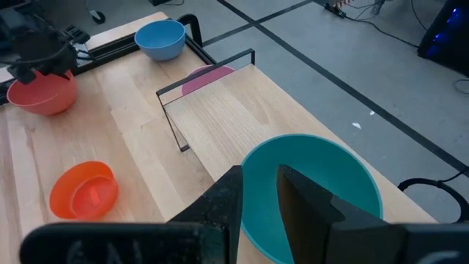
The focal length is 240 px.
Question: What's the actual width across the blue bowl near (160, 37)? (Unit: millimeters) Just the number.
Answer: 147

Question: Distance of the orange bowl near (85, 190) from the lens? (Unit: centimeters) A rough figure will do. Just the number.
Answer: 49

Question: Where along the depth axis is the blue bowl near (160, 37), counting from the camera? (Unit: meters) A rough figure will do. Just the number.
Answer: 0.75

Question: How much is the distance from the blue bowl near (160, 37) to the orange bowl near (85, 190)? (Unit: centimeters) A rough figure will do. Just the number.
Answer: 50

